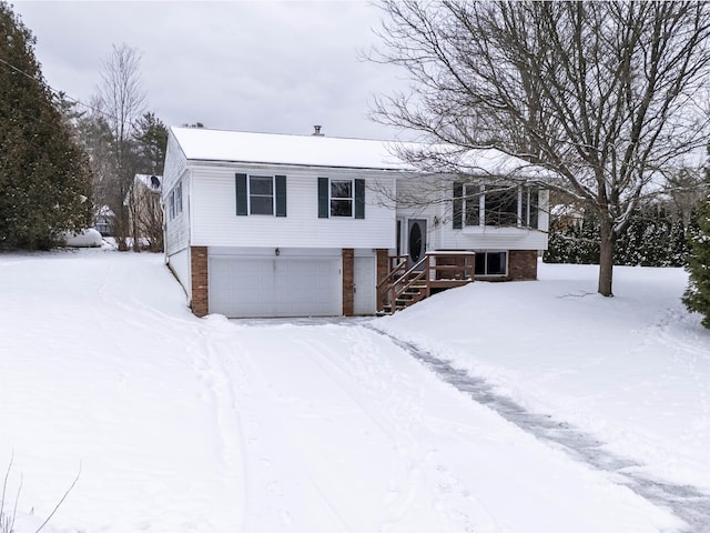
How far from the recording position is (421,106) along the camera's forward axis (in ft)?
38.2

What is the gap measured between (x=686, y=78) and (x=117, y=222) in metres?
27.7

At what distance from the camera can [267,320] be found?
47.2 ft

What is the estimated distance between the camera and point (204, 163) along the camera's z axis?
13.4m

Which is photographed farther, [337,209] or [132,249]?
[132,249]

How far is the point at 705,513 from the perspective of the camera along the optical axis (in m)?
3.72

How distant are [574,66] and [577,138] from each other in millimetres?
1489

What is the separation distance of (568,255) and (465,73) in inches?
676

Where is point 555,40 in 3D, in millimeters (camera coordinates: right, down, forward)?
(4112, -4636, 9867)

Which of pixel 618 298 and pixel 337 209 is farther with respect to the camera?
pixel 337 209

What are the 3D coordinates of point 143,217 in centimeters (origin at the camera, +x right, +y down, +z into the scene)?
(-1219, -285, 2772)

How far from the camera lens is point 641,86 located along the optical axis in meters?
10.3

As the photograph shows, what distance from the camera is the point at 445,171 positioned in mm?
11844

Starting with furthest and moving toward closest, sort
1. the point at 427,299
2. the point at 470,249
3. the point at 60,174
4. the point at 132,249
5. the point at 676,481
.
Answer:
the point at 132,249, the point at 60,174, the point at 470,249, the point at 427,299, the point at 676,481

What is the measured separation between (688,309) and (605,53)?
546cm

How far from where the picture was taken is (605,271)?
38.4 feet

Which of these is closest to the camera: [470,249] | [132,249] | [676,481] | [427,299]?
[676,481]

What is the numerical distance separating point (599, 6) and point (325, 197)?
8491mm

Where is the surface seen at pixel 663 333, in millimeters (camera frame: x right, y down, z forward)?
(5772, 1254, 8977)

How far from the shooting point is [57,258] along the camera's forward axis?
20734 millimetres

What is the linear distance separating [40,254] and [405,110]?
62.2 ft

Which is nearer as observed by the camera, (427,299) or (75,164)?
(427,299)

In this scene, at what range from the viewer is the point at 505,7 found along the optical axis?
32.6 ft
